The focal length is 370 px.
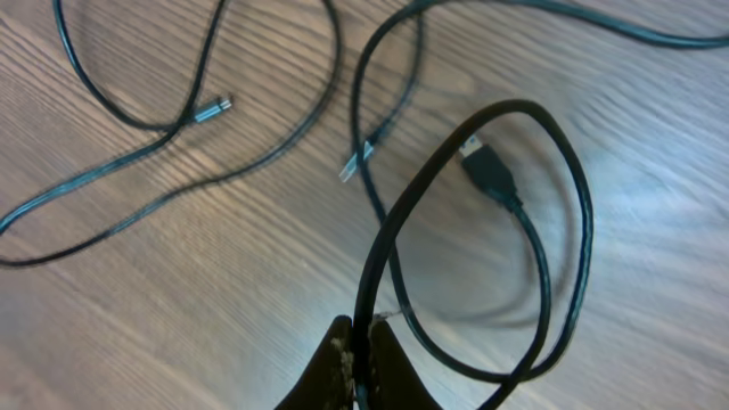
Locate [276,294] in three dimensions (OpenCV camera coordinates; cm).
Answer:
(-6.0, 5.9, 24.9)

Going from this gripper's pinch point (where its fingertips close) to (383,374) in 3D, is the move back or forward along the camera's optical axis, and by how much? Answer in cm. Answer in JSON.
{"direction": "back", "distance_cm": 3.0}

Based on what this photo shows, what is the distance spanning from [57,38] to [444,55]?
0.950ft

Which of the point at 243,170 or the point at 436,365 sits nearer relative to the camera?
the point at 436,365

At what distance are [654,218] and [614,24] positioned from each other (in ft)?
0.31

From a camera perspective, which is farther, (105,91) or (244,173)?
(105,91)

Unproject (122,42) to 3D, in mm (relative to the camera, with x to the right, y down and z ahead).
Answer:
(-172, -116, 259)

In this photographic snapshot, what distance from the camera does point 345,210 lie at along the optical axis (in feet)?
0.74

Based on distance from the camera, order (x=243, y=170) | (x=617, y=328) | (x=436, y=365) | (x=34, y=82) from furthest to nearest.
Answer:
(x=34, y=82) > (x=243, y=170) > (x=436, y=365) > (x=617, y=328)

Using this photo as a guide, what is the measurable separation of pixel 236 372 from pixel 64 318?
17.6 centimetres

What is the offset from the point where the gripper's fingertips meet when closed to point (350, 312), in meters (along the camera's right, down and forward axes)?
(-0.009, 0.034, 0.139)

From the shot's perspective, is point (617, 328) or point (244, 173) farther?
point (244, 173)

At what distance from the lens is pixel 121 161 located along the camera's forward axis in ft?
0.90

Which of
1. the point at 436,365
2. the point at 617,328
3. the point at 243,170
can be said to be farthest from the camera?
the point at 243,170

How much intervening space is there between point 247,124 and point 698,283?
0.853 ft

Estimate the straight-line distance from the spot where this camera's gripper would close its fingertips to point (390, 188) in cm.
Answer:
12.9

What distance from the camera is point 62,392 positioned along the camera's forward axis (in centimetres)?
33.3

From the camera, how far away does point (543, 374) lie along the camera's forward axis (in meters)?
0.20

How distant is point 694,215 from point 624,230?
29mm

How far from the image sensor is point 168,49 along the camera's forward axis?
0.816 ft

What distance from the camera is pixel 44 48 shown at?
0.924 ft

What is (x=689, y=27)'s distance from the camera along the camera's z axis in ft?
0.54

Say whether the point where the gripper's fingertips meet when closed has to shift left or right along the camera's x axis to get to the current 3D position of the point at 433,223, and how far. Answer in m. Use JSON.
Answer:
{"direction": "right", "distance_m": 0.039}

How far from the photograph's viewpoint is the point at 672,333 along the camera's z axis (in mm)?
182

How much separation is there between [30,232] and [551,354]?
412 millimetres

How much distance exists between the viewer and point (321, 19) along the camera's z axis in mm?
214

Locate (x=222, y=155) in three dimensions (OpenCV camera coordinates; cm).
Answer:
(-9.6, -3.4, 24.7)
